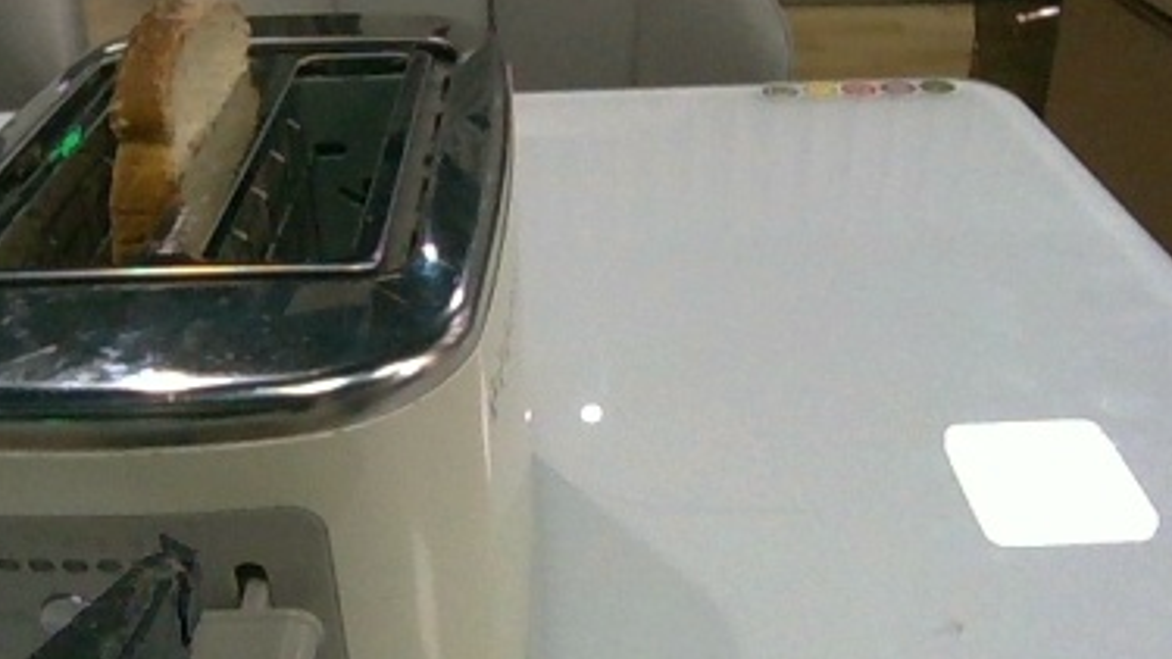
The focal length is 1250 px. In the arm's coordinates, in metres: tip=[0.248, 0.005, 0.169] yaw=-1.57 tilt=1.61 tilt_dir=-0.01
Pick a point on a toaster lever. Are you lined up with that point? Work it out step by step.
Toaster lever: at (267, 657)
Spot straight below the gripper: below the image
Gap right in the image ≈ -0.068 m
Gap up in the image ≈ 0.107 m
Image right, in the arm's axes = (cos(yaw), sin(yaw)) = (cos(-1.57), sin(-1.57)) = (0.001, -1.000)
Image up, in the arm's axes = (-sin(yaw), cos(yaw)) = (1.000, 0.001)
Move = gap right × image right + gap up × image up = -0.068 × (0.001, -1.000) + 0.107 × (1.000, 0.001) = (0.107, 0.068) m
Goal = tip + move = (0.248, 0.005) + (0.107, 0.068) = (0.355, 0.073) m
Distance to move = √(0.107² + 0.068²) = 0.127 m
Lined up (within 0.02 m)? 0.127 ≥ 0.02, so no
